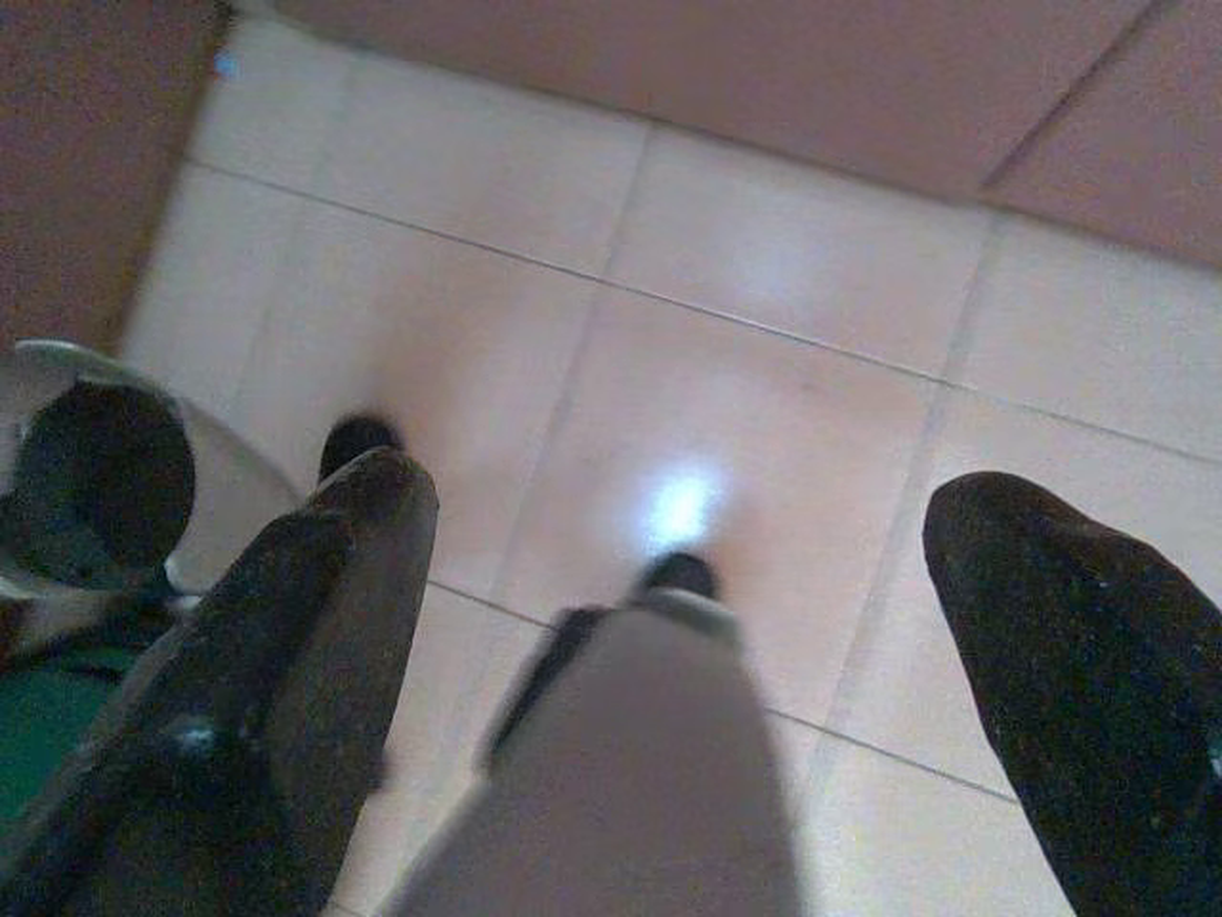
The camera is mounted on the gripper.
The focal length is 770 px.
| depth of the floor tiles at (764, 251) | 63.9 centimetres |
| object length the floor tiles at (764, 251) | 28.5 centimetres |
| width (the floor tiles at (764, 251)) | 13.0 centimetres |
